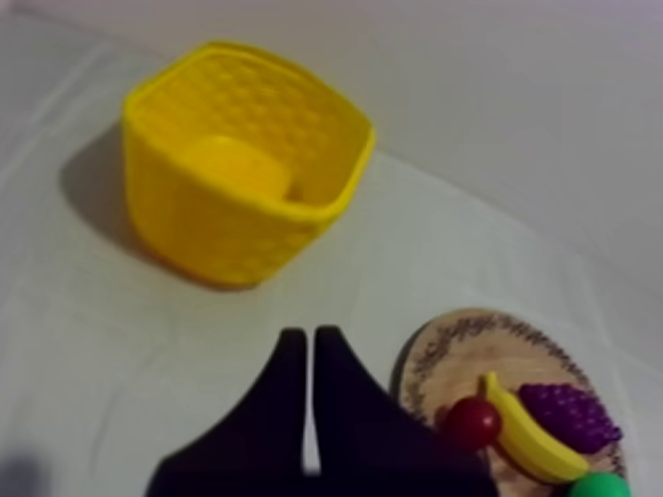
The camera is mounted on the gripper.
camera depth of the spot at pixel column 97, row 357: 33.8 centimeters
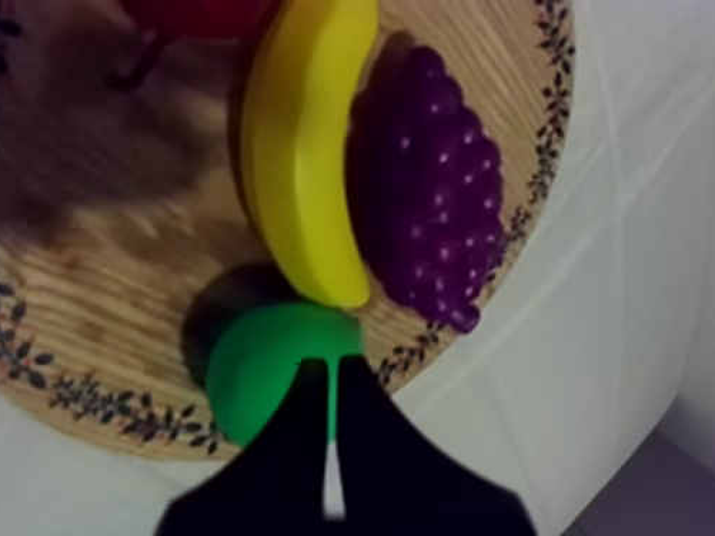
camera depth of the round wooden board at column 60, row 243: 18.8 centimeters
